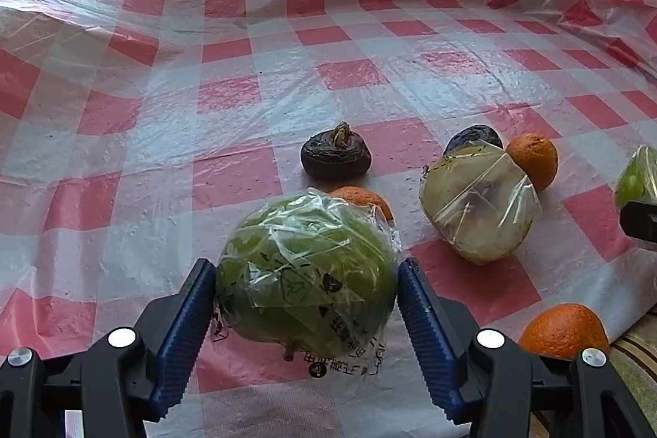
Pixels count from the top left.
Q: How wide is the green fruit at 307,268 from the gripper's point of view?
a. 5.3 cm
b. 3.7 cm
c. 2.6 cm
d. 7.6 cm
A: a
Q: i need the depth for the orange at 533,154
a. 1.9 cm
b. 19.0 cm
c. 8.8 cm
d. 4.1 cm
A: b
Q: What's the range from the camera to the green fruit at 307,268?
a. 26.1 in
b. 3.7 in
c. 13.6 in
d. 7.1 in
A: b
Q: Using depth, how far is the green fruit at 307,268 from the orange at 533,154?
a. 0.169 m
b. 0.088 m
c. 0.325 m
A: a
